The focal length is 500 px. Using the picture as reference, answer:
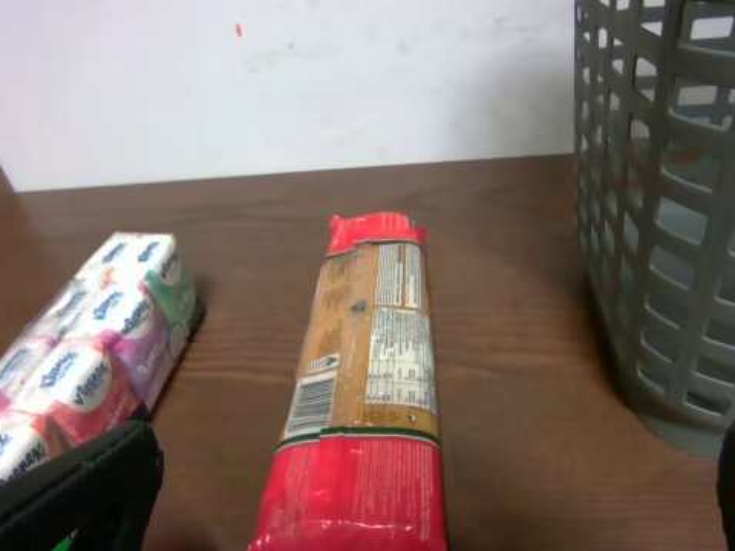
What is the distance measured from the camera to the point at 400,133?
60.2cm

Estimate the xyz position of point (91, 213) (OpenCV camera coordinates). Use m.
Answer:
(-0.328, -0.074, 0.611)

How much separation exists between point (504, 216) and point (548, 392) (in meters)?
0.228

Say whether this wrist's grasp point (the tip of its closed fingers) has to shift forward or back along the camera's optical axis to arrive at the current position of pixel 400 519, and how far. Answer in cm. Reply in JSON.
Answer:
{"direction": "forward", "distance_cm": 12.9}

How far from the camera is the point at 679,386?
0.235 meters

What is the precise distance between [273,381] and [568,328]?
0.211 metres

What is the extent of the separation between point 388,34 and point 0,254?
1.568ft

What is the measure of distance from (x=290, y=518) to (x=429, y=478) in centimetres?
6.8

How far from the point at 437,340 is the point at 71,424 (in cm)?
22.4

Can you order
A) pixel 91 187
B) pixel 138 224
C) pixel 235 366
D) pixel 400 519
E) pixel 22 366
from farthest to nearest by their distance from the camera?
1. pixel 91 187
2. pixel 138 224
3. pixel 235 366
4. pixel 22 366
5. pixel 400 519

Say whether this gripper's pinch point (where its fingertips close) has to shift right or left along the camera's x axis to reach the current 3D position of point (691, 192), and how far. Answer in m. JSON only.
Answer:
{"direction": "right", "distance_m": 0.118}

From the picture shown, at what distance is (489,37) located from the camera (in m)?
0.528

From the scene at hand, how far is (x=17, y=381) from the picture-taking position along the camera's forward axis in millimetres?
267

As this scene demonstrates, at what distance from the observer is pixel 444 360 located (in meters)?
0.338

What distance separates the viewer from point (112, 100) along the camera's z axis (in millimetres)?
615

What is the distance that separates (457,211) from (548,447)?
286mm

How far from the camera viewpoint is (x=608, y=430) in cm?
27.7

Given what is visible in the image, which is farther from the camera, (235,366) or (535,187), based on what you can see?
(535,187)

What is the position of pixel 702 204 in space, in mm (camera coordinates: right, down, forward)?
(125, -27, 177)

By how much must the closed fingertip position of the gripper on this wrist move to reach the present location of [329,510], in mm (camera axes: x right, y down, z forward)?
(-22, 74, 134)

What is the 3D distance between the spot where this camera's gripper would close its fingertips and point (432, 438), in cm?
17.7

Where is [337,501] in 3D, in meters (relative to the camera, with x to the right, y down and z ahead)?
(-0.013, 0.105, 0.231)

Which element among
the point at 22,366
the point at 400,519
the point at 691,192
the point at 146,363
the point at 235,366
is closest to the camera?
the point at 691,192

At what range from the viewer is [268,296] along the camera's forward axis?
425 mm

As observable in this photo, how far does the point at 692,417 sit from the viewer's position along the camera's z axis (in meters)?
0.238

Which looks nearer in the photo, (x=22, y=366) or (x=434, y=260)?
(x=22, y=366)
